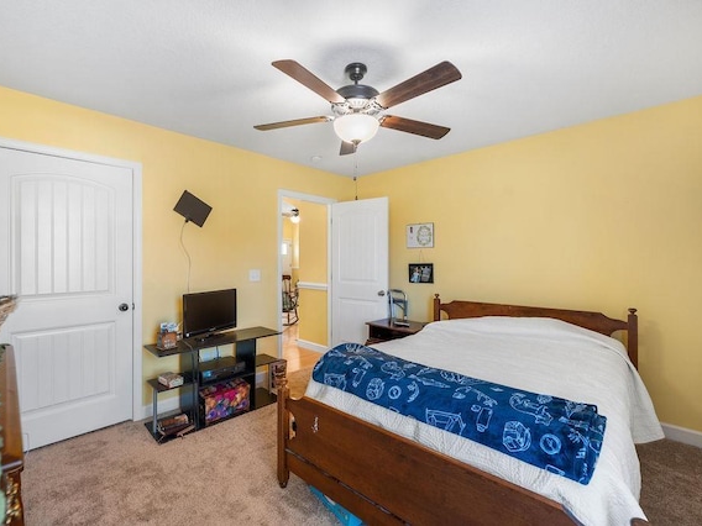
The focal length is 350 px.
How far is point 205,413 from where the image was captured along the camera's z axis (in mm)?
2790

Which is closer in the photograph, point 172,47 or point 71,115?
point 172,47

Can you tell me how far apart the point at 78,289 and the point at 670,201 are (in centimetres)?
452

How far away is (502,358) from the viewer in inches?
87.6

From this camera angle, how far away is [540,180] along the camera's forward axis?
3221mm

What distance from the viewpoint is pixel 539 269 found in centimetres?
324

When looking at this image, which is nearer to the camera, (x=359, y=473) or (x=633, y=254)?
(x=359, y=473)

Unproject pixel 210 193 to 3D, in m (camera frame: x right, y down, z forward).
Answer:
(-1.37, -0.68, 3.32)

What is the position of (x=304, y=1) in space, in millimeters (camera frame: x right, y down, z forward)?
(-213, -1189, 1566)

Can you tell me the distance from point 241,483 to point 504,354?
1.85 metres

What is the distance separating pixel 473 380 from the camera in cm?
164

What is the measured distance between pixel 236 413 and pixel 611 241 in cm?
346

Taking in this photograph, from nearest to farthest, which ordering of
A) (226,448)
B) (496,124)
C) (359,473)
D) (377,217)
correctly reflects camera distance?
(359,473) < (226,448) < (496,124) < (377,217)

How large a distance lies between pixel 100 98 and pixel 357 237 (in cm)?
272

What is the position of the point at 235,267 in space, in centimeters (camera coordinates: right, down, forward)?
(-119, 5, 352)

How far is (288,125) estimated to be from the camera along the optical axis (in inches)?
83.1

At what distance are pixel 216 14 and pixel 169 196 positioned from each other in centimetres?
182

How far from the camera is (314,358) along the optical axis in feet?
15.5

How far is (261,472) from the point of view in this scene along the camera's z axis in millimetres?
2200

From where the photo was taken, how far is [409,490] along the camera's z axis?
142 cm

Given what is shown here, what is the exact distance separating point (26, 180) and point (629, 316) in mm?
4534

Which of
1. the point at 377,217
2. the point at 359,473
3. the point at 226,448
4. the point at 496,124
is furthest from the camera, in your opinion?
the point at 377,217
